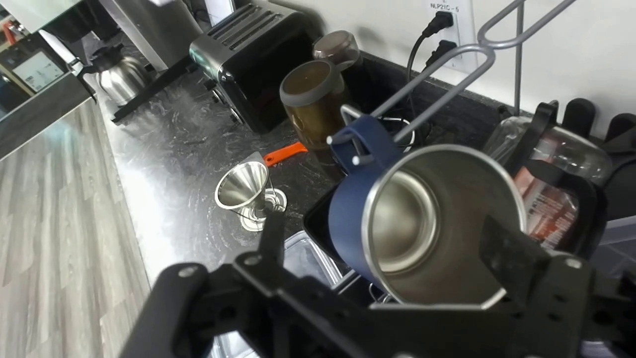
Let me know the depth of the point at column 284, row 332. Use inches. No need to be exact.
4 in.
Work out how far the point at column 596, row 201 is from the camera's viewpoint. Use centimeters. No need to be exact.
Estimated at 25 cm.
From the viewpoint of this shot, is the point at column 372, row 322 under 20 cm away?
Yes.
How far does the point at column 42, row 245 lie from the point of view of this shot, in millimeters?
2691 mm.
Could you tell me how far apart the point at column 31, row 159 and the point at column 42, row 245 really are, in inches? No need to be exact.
69 in or so.
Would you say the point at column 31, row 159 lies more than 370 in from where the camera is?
No.
